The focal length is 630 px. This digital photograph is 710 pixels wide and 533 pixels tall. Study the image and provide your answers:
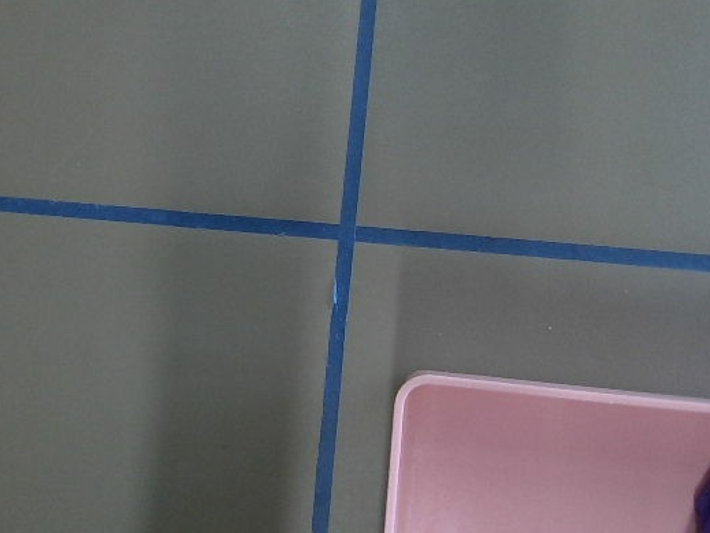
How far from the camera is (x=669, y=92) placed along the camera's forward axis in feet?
1.297

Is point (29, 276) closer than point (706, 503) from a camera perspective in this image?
No

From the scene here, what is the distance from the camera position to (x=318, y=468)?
0.390 meters

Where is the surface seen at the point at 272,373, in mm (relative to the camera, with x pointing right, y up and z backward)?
(-51, -67, -393)

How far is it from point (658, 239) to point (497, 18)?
0.169m

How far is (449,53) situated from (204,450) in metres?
0.292

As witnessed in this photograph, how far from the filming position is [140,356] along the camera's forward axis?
1.299ft

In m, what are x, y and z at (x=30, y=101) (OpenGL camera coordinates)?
(-0.214, 0.109, -0.406)

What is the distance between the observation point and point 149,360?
39.6cm

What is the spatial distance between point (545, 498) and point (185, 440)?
0.722 feet

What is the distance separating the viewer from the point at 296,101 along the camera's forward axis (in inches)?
15.80

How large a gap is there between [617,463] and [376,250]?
189mm

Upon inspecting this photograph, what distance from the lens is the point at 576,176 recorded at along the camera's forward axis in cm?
39.4

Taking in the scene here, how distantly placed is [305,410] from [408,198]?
14.6 centimetres

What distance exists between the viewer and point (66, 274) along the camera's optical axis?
40.0 cm

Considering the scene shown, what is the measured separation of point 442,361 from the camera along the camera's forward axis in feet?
1.282

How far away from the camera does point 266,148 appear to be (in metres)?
0.401

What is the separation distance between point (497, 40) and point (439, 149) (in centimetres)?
7.8

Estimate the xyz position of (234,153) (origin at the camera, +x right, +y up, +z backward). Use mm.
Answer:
(-77, 72, -401)
